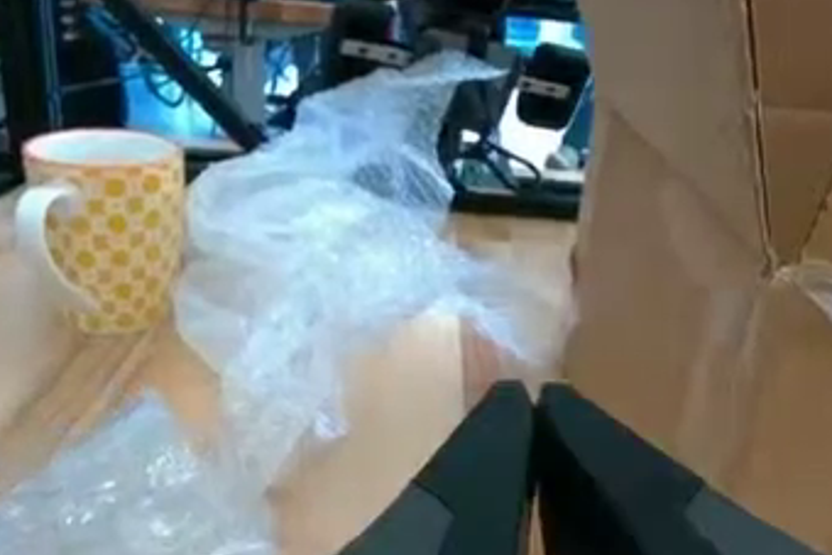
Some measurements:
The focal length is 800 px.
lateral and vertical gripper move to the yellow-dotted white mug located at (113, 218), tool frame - 200 mm left and 51 mm down
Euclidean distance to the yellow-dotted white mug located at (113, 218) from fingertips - 364 mm
